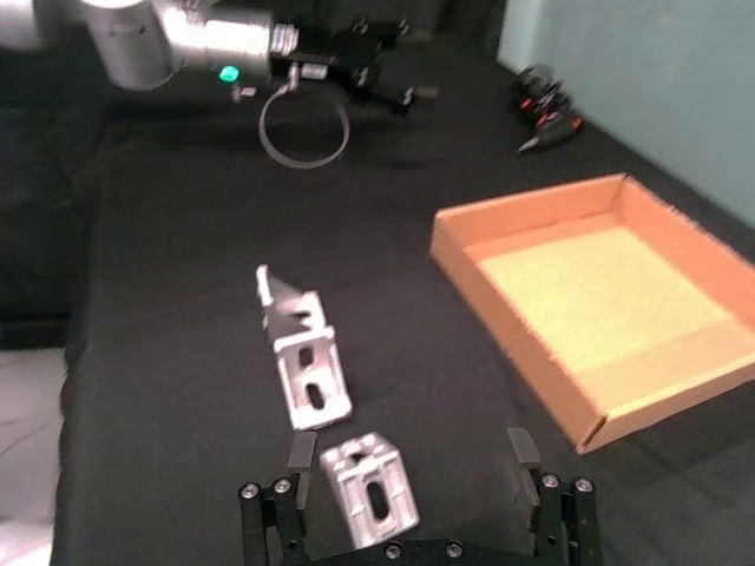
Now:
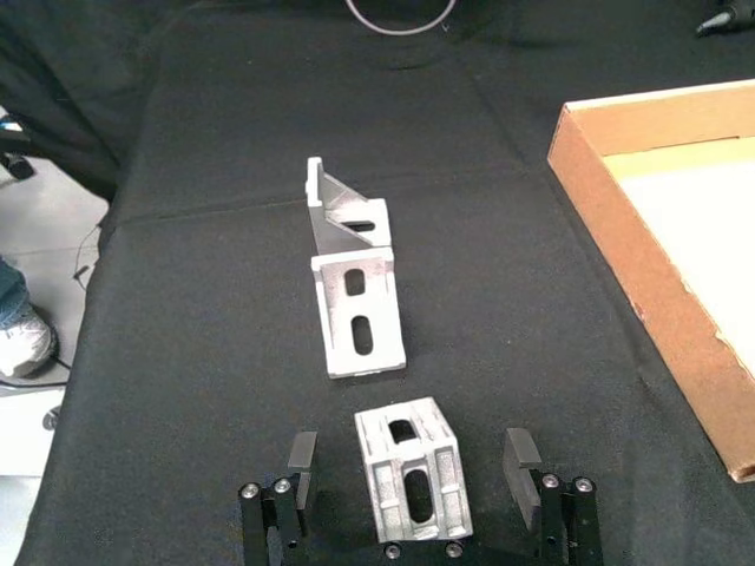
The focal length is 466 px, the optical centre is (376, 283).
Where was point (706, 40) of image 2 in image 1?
[524, 158]
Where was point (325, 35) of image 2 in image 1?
[244, 166]
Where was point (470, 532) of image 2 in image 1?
[417, 521]
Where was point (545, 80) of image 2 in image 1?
[420, 192]
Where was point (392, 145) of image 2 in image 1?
[313, 250]
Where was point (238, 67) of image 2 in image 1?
[174, 196]
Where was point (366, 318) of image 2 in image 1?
[316, 384]
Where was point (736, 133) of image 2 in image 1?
[555, 221]
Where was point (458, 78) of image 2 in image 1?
[355, 194]
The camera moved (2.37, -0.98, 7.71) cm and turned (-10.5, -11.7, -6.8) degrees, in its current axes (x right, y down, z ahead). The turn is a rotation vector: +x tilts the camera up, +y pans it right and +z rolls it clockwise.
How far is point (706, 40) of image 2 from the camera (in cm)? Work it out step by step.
Match in image 1: (524, 158)
Lens distortion: small
Without the rotation = (524, 158) rotated by (10.5, 11.7, 6.8) degrees = (676, 71)
Shift in y = 71 - 40 = 31 px
Pixels from centre = 71 - 283 = -212 px
Depth = (focal length * move down - pixels from centre * move ahead) / shift = (466 * (-0.98) - (-212) * 7.71) / 31 = (-456.68 - (-1634.52)) / 31 = 1177.84 / 31 = 38.0 cm
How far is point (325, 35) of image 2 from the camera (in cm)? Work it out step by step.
Match in image 1: (244, 166)
Lens distortion: small
Without the rotation = (244, 166) rotated by (10.5, 11.7, 6.8) degrees = (357, 65)
Shift in x = 357 - 325 = 32 px
Pixels from centre = 357 - 376 = -19 px
Depth = (focal length * move right - pixels from centre * move ahead) / shift = (466 * 2.37 - (-19) * 7.71) / 32 = (1104.42 - (-146.49)) / 32 = 1250.91 / 32 = 39.1 cm
